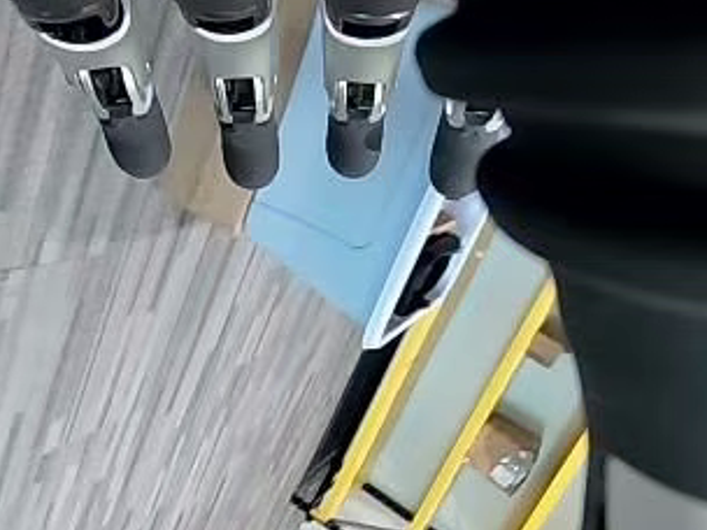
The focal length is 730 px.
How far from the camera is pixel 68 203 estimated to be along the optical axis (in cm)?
92.6

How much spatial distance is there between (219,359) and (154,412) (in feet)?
0.642

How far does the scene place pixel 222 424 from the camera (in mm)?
1717

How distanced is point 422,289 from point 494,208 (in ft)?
3.550

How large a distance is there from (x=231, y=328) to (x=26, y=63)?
2.747 feet

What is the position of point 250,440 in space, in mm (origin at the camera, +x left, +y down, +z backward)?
(288, 488, -1959)

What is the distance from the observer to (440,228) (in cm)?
114.3

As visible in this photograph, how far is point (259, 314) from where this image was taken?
5.311 ft

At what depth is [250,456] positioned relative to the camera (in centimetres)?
202.4

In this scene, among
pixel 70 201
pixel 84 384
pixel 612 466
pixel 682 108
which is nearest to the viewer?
pixel 682 108

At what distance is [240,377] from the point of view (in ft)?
5.530

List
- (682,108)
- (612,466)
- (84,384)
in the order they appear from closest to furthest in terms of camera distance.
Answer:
1. (682,108)
2. (612,466)
3. (84,384)

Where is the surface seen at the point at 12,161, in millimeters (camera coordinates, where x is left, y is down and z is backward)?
(394, -119, -817)

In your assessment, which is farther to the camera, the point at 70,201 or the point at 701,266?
the point at 70,201

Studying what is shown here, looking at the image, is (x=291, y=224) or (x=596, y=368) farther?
(x=291, y=224)

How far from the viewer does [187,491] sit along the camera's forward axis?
1744mm

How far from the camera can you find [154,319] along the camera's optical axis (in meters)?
1.237

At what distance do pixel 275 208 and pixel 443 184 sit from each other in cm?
78.8

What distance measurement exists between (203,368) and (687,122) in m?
1.485

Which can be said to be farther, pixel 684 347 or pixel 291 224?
pixel 291 224

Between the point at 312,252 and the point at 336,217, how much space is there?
58 mm

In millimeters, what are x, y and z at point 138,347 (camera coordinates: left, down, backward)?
(376, 144, -1229)

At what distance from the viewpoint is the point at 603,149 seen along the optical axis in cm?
6.6
